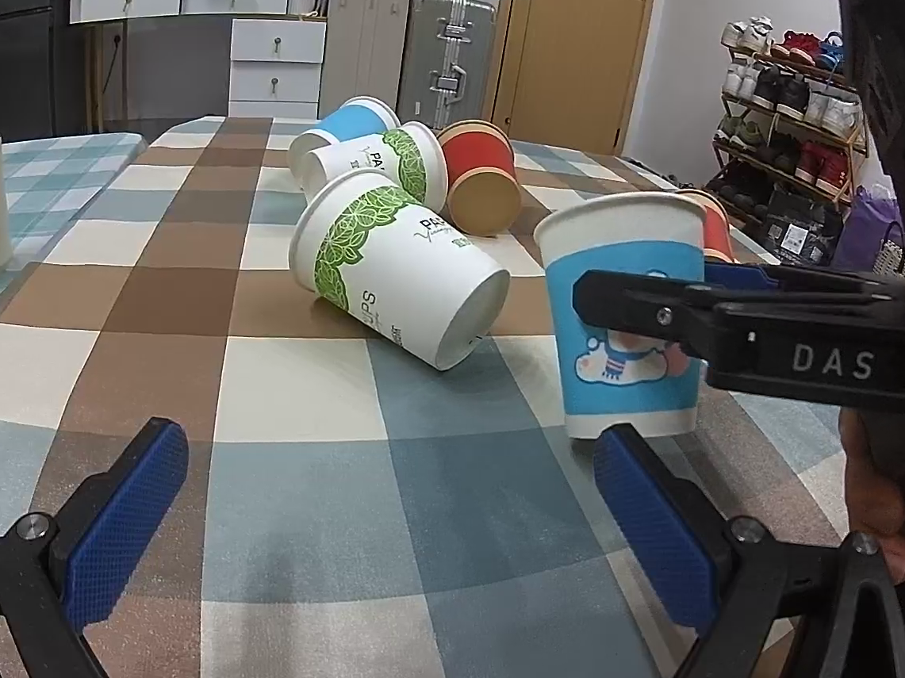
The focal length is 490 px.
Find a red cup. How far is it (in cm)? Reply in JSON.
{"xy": [483, 200], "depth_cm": 37.7}
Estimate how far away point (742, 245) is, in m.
0.50
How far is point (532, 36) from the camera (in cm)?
259.4
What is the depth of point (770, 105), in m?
1.72
